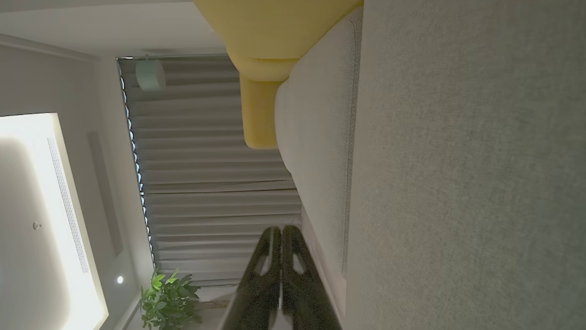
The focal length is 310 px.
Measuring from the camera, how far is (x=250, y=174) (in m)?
3.85

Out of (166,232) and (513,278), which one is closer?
(513,278)

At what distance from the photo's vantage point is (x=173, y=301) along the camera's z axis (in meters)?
3.16

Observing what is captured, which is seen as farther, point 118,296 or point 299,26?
point 118,296

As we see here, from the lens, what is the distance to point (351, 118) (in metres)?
0.58

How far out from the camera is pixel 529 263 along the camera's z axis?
0.13 meters

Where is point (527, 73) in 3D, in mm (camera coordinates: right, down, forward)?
(100, -39, 139)

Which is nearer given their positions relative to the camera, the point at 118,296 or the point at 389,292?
the point at 389,292

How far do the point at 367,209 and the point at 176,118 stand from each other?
3692 millimetres

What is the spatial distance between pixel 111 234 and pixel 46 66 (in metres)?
1.91

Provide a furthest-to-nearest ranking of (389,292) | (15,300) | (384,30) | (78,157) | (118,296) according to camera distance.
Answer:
1. (118,296)
2. (78,157)
3. (15,300)
4. (384,30)
5. (389,292)

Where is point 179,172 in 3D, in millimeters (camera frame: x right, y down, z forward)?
(-1413, 96, 3780)

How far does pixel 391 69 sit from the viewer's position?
0.28 m

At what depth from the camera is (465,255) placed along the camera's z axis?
16.8cm

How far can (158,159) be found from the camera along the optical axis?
3727mm

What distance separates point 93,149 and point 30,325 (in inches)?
72.45

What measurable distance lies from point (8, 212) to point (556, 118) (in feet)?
10.24

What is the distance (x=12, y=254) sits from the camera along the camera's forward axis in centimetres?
217.8

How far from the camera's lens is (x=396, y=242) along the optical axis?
0.820ft

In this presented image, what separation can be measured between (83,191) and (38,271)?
0.91 metres

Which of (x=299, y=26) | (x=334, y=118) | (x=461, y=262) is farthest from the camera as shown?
(x=299, y=26)

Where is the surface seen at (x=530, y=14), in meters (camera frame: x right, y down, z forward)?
(0.100, -0.063, 0.139)

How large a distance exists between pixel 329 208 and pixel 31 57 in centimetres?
302.0
